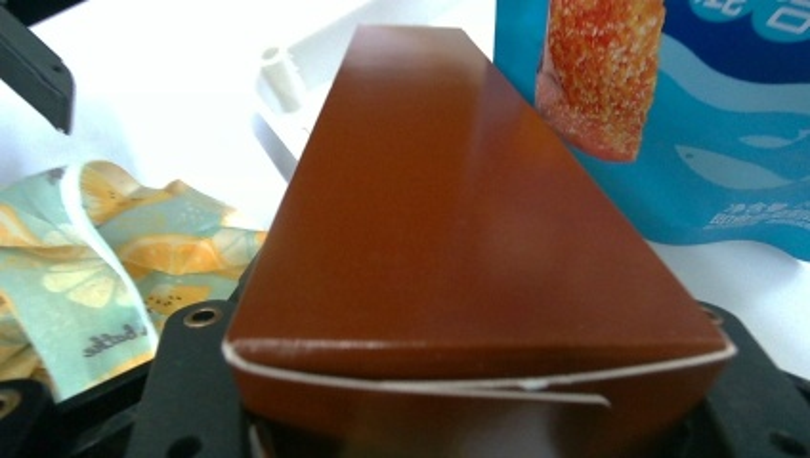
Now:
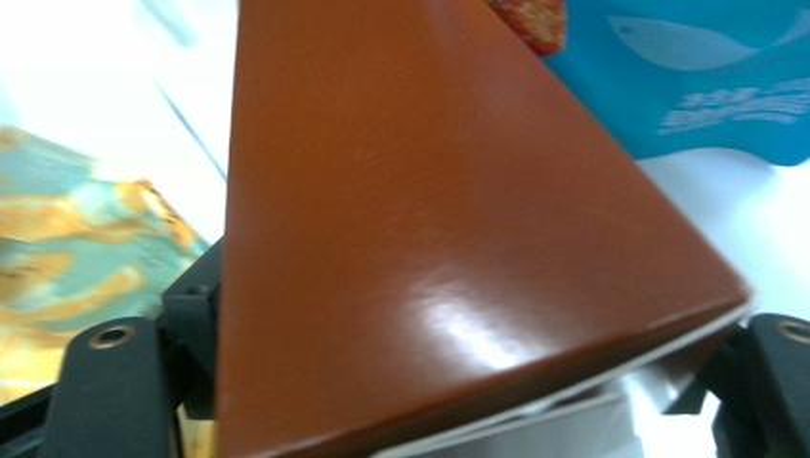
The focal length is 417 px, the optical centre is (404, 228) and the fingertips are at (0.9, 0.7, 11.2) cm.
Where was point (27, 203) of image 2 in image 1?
[173, 241]
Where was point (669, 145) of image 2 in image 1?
[712, 237]
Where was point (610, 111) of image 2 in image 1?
[666, 208]
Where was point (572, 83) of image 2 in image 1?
[636, 184]
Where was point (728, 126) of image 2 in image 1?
[762, 227]
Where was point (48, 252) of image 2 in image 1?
[190, 285]
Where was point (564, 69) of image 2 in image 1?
[631, 174]
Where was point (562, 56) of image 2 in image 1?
[631, 165]
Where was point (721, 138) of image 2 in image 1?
[754, 234]
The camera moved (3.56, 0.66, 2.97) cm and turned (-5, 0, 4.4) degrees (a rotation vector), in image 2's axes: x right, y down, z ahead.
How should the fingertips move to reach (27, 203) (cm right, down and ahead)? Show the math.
In image 1: (173, 241)
Lens distortion: small
Without the rotation = (173, 241) rotated by (5, 0, -4.4) degrees = (173, 222)
Shift in x = 173 - 27 = 146 px
Pixels from centre = 173 - 404 = -231 px
Depth = (focal length * move right - pixels from centre * move ahead) / shift = (417 * 3.56 - (-231) * 2.97) / 146 = (1484.52 - (-686.07)) / 146 = 2170.59 / 146 = 14.9 cm
Right of the camera = (x - centre x) * depth / focal length = (27 - 404) * 14.9 / 417 = -13.5 cm
Down from the camera = (y - centre y) * depth / focal length = (203 - 228) * 14.9 / 417 = -0.9 cm
Offset = (right, down, depth) - fingertips = (-13.5, -0.9, 14.9) - (0.9, 0.7, 11.2) = (-14.4, -1.6, 3.7) cm
Between the fingers? no
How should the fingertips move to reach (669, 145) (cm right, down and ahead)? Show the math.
In image 1: (712, 237)
Lens distortion: small
Without the rotation = (712, 237) rotated by (5, 0, -4.4) degrees = (712, 177)
Shift in x = 712 - 669 = 43 px
Pixels from centre = 712 - 404 = 308 px
Depth = (focal length * move right - pixels from centre * move ahead) / shift = (417 * 3.56 - 308 * 2.97) / 43 = (1484.52 - 914.76) / 43 = 569.76 / 43 = 13.3 cm
Right of the camera = (x - centre x) * depth / focal length = (669 - 404) * 13.3 / 417 = 8.5 cm
Down from the camera = (y - centre y) * depth / focal length = (145 - 228) * 13.3 / 417 = -2.6 cm
Offset = (right, down, depth) - fingertips = (8.5, -2.6, 13.3) - (0.9, 0.7, 11.2) = (7.6, -3.3, 2.1) cm
Between the fingers? no
